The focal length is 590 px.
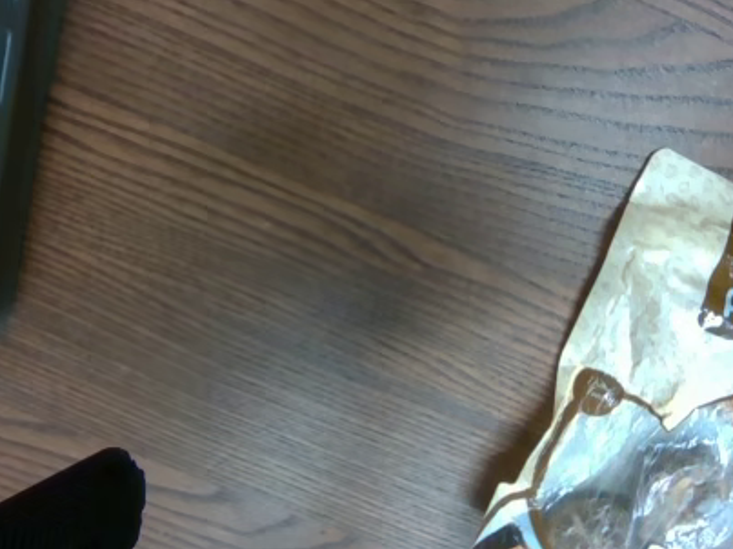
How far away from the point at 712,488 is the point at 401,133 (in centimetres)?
21.0

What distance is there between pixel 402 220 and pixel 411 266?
2.1 centimetres

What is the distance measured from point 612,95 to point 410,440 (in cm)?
18.4

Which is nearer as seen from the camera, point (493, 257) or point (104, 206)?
point (493, 257)

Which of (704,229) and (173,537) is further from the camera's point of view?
(173,537)

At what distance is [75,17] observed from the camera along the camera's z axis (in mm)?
264

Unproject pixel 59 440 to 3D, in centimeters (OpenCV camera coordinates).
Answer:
(-15.3, 8.4, 31.9)

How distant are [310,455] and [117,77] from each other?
0.194 meters

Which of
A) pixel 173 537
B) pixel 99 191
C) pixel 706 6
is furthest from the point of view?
pixel 173 537

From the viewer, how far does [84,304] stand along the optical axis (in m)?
0.297

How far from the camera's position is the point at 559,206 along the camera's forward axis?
0.250 metres

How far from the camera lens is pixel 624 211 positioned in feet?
0.802

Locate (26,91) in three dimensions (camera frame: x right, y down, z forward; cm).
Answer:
(-13.4, -7.3, 25.3)

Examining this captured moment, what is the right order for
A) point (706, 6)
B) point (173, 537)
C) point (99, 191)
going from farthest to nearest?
point (173, 537) → point (99, 191) → point (706, 6)

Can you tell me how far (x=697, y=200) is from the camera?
0.769 ft

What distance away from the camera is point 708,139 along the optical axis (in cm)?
23.3

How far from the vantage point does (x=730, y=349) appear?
226 mm

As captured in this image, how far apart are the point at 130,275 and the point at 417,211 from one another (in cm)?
13.7

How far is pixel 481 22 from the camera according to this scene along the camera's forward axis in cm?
23.7

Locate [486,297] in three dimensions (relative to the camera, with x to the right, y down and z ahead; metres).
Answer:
(0.055, 0.010, 0.265)

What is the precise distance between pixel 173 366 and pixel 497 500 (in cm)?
16.6

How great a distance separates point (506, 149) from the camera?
0.248 m
